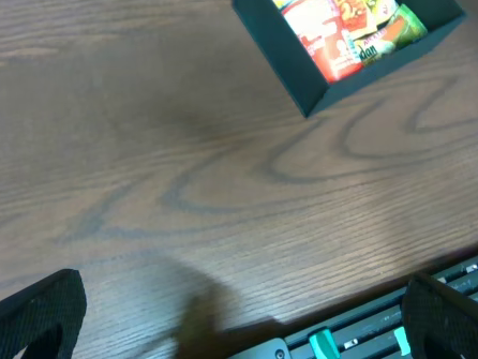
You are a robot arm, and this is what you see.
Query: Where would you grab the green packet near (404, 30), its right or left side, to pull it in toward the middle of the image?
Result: Left.
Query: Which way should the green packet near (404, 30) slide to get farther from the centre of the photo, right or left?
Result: Right.
